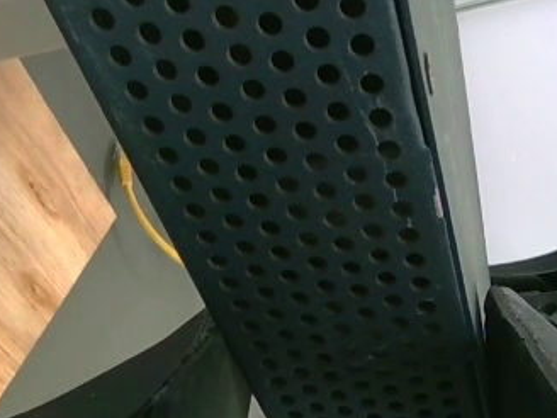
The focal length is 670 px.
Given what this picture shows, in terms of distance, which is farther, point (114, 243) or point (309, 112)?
point (114, 243)

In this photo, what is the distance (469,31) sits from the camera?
930 millimetres

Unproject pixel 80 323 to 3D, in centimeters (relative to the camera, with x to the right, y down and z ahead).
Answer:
(-14.2, 8.4, 50.2)

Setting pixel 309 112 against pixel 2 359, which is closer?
pixel 309 112

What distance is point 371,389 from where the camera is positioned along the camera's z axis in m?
0.119

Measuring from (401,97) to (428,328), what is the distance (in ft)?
0.142

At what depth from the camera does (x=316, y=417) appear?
12.7 cm

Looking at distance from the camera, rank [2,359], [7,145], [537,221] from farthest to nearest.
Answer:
[537,221]
[7,145]
[2,359]

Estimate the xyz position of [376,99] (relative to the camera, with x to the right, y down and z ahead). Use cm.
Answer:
(1.2, -1.4, 8.3)

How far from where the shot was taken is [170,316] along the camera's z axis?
24.21 inches

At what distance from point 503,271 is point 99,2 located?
1.077 ft

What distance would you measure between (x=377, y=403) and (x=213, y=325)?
0.110 ft

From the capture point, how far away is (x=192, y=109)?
0.293ft

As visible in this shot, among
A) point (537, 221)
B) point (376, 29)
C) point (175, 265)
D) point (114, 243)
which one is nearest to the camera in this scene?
point (376, 29)

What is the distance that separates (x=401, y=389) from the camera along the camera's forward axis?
117mm

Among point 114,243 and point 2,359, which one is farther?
point 114,243

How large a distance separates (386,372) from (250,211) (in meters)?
0.041

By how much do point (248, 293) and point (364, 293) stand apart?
0.74 inches

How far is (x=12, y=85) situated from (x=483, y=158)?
640 millimetres

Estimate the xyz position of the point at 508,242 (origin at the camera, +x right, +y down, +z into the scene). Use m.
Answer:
(0.318, 0.046, 0.885)

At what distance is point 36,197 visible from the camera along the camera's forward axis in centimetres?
46.9

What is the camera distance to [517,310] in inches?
4.73

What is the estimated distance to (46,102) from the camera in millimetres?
497
